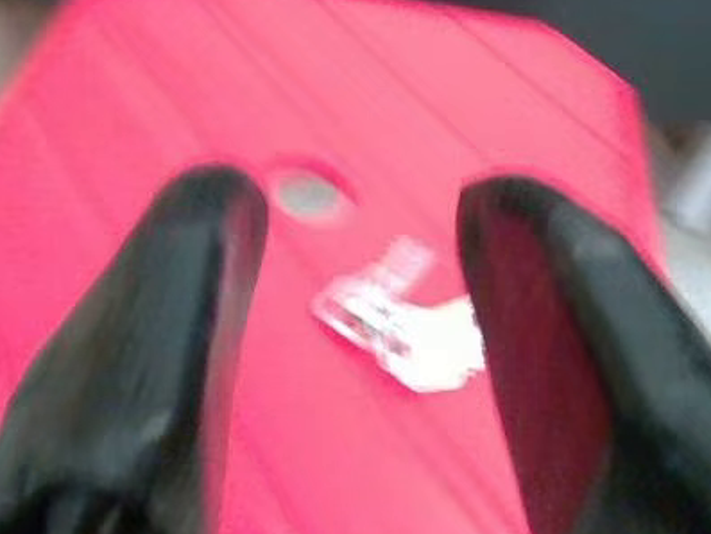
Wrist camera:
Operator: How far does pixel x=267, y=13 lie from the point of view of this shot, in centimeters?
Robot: 32.6
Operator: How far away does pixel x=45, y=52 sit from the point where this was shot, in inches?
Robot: 11.8
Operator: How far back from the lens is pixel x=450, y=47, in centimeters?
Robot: 32.0
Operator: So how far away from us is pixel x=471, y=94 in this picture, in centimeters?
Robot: 30.3
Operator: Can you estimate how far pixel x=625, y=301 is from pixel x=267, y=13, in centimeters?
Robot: 29.6
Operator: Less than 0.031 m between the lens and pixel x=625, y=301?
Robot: no
